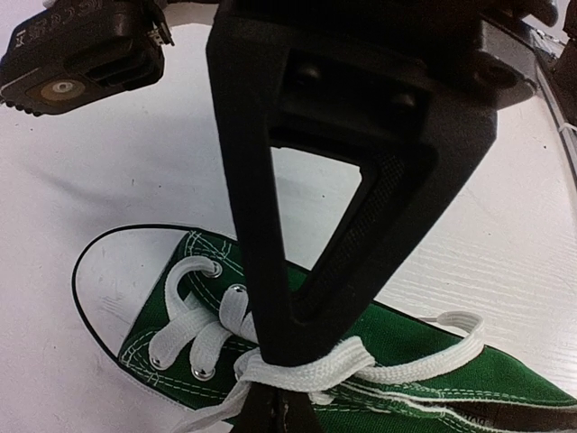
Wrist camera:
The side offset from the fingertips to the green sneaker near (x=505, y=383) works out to 0.094 meters right.
